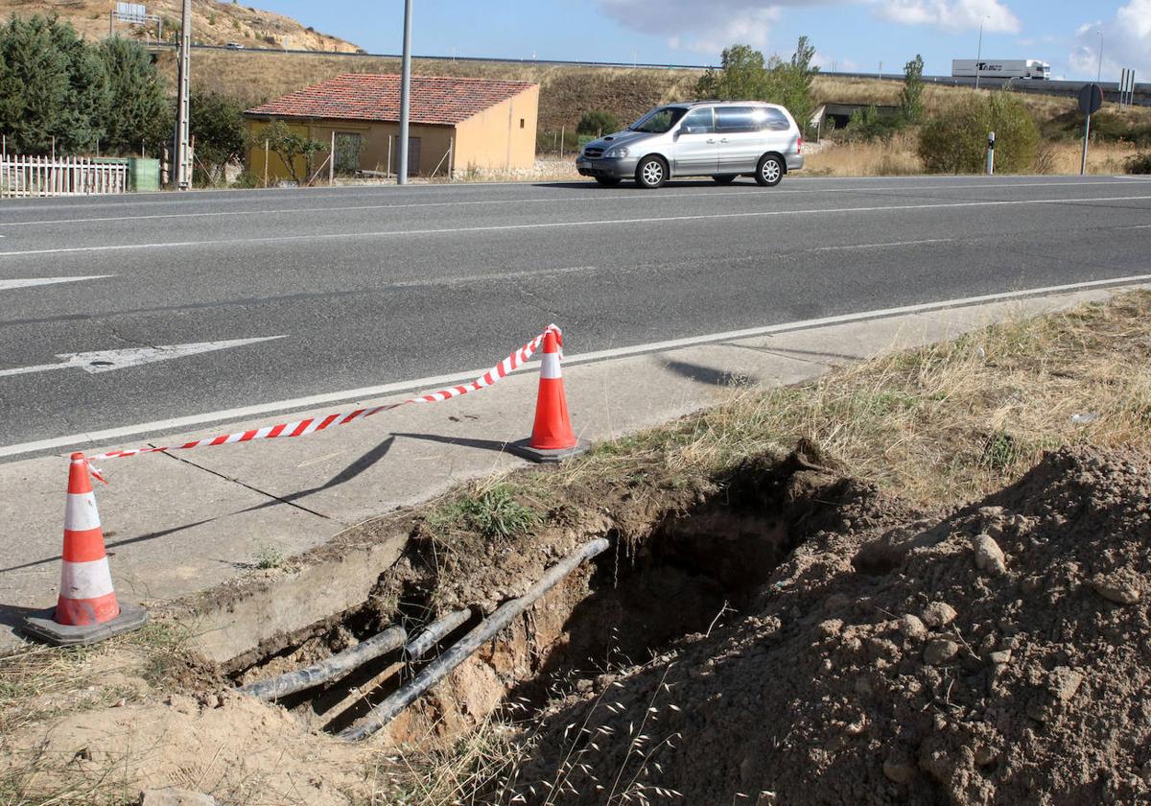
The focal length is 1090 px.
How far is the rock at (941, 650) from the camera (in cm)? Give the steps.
Edges: (924, 651), (958, 651)
True size ~ 8.5 cm
Size in the image = 958 - 924 = 34 px
Depth = focal length * true size / size in the image = 1090 * 8.5 / 34 = 272.5 cm
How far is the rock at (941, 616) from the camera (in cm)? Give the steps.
Edges: (920, 615), (957, 614)
True size ~ 9.5 cm
Size in the image = sqrt((957 - 920)**2 + (615 - 614)**2) = 37 px
Depth = focal length * true size / size in the image = 1090 * 9.5 / 37 = 279.9 cm
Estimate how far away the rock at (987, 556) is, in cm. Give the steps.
Edges: (987, 533), (987, 574)
True size ~ 10.7 cm
Size in the image = 574 - 533 = 41 px
Depth = focal length * true size / size in the image = 1090 * 10.7 / 41 = 284.5 cm
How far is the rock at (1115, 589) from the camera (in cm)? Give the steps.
Edges: (1091, 580), (1140, 598)
True size ~ 12.6 cm
Size in the image = sqrt((1140 - 1091)**2 + (598 - 580)**2) = 52 px
Depth = focal length * true size / size in the image = 1090 * 12.6 / 52 = 264.1 cm
